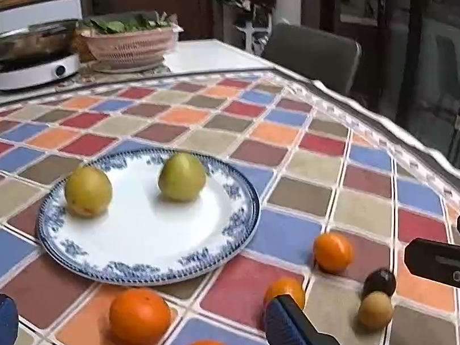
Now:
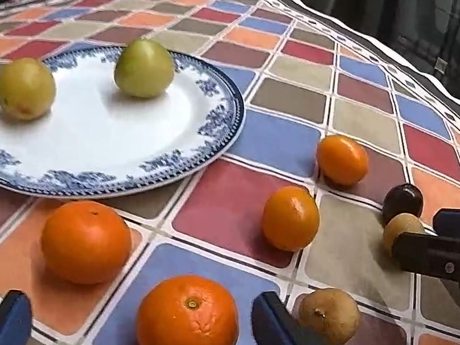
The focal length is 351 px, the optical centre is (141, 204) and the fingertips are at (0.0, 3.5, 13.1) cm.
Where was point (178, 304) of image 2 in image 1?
out of view
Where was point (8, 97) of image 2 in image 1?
[75, 199]
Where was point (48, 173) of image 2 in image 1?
[110, 264]
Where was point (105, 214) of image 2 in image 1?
[154, 298]
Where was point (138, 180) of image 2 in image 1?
[176, 272]
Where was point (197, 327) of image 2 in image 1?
out of view
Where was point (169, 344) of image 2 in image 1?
out of view
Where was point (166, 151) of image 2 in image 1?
[197, 249]
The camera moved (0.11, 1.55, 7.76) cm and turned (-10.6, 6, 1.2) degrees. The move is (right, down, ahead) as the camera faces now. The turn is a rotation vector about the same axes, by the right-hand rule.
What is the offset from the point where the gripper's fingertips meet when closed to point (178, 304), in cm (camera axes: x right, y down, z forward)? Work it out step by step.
Same point in image 1: out of view, so can't triangulate
Depth by eye ≈ 12.0 cm
Right of the camera = (x - centre x) × depth / focal length = (178 - 141) × 12.0 / 351 = 1.3 cm
Down from the camera = (y - centre y) × depth / focal length = (304 - 204) × 12.0 / 351 = 3.4 cm
Offset = (right, down, depth) - fingertips = (1.3, 3.4, 12.0) - (0.0, 3.5, 13.1) = (1.3, -0.1, -1.1) cm
If I closed now, would that point be between the fingertips? yes
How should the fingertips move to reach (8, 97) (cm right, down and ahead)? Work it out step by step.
Same point in image 1: (75, 199)
Lens distortion: too large to triangulate
Depth by eye ≈ 23.6 cm
Right of the camera ≈ -9.7 cm
Down from the camera ≈ -7.9 cm
Offset = (right, down, depth) - fingertips = (-9.7, -7.9, 23.6) - (0.0, 3.5, 13.1) = (-9.7, -11.4, 10.5) cm
If I closed now, would that point be between the fingertips? no
